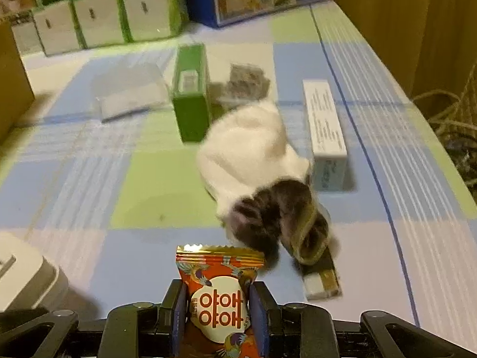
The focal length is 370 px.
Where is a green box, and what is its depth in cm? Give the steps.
Pixel: (189, 84)
Opposite edges: (171, 95), (208, 92)
Size in pixels = sqrt((208 - 171)^2 + (95 - 92)^2) = 37 px
Physical size: about 3.3 cm
Distance = focal length * physical size / size in pixels = 370 * 3.3 / 37 = 33.0 cm
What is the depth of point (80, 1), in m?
0.505
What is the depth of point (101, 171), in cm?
34.2
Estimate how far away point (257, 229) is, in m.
0.237
